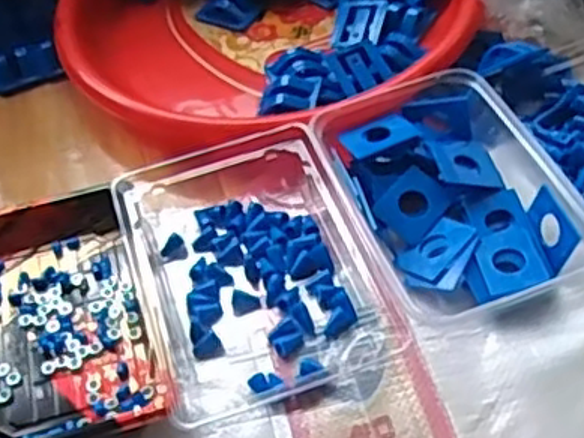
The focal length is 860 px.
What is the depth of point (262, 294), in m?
0.455
